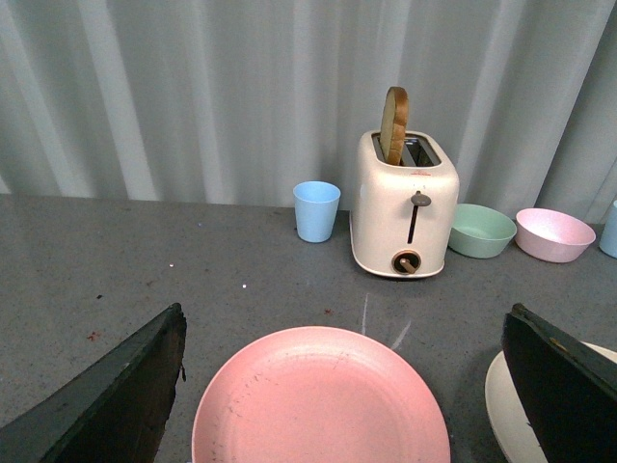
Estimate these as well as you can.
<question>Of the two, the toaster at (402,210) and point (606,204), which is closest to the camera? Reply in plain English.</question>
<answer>Between the toaster at (402,210) and point (606,204), the one more in the foreground is the toaster at (402,210).</answer>
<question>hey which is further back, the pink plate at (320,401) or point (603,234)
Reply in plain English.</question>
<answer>Of the pair the pink plate at (320,401) and point (603,234), the one farther out is point (603,234).</answer>
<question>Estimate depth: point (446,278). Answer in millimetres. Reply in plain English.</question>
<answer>Point (446,278) sits 583 millimetres from the camera.</answer>
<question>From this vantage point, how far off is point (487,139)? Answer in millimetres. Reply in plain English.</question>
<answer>Measured from the camera, point (487,139) is 682 millimetres away.</answer>
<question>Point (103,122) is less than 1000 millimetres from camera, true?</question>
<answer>yes</answer>
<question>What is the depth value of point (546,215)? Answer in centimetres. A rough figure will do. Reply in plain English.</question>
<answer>Looking through the camera, point (546,215) is about 71 centimetres away.</answer>
